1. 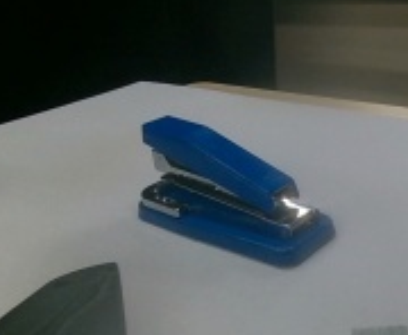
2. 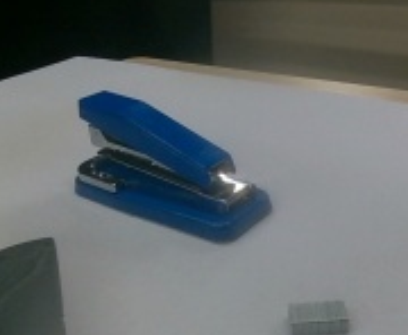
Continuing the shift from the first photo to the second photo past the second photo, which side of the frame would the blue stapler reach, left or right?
left

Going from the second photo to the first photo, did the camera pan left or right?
left

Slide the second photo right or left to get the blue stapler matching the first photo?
right

